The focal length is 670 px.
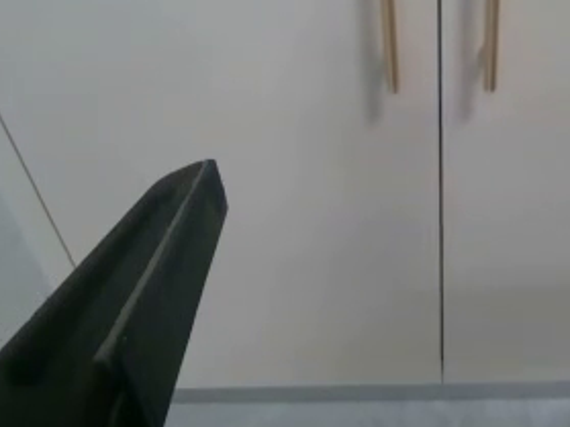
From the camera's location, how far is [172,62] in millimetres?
552

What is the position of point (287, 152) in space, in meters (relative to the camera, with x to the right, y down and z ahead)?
(0.003, -0.054, 0.593)

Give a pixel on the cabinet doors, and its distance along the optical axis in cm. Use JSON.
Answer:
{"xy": [446, 80], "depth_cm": 52.3}

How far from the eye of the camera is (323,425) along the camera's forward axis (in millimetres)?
893

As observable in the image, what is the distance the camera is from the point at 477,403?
2.837ft

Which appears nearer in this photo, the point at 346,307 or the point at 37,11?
the point at 37,11

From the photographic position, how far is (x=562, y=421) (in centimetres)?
82.1

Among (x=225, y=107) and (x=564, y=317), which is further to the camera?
(x=564, y=317)

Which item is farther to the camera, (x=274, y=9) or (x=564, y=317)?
(x=564, y=317)

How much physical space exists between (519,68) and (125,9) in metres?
0.308

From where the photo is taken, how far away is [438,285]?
67.9 centimetres

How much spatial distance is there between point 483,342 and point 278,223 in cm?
28.2

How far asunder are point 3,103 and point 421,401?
0.612 m

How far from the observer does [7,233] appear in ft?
2.250

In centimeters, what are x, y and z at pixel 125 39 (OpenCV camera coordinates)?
(-12.1, -13.5, 54.6)

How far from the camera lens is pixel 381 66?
52.4 centimetres

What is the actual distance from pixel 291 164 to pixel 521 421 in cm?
50.3

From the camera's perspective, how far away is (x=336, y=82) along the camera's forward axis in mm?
541
